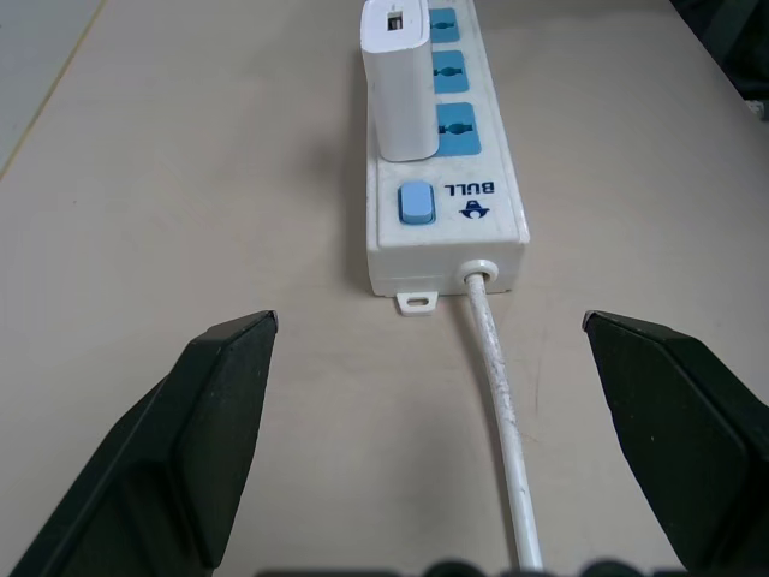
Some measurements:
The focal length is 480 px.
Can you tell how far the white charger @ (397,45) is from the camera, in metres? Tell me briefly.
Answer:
From where the picture was taken, the white charger @ (397,45) is about 0.152 metres away.
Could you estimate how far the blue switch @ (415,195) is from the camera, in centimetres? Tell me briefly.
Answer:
The blue switch @ (415,195) appears at a camera distance of 17.4 centimetres.
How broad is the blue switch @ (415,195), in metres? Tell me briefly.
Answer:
The blue switch @ (415,195) measures 0.013 metres across.
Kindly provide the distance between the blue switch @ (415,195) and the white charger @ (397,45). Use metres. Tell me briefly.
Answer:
Measured in 3D, the distance from the blue switch @ (415,195) to the white charger @ (397,45) is 0.050 metres.
